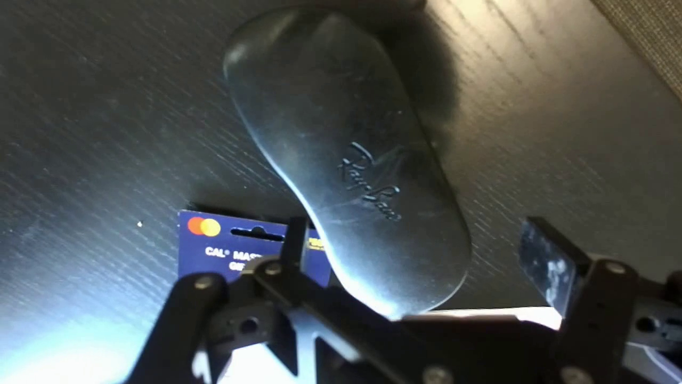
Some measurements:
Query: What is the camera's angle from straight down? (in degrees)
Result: 21 degrees
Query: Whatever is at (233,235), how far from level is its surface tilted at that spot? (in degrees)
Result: 2 degrees
